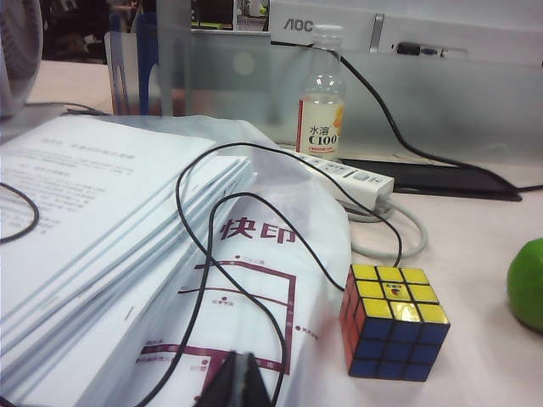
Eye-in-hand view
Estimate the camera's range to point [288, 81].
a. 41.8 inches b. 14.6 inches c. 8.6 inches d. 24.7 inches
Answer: d
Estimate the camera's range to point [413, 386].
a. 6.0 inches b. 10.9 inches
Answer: b
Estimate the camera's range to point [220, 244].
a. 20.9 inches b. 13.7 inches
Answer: b
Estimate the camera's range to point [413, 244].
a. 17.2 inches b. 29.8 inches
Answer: a
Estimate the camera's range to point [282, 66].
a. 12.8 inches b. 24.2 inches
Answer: b
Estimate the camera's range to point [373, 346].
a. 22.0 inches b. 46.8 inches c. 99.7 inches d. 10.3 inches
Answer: d
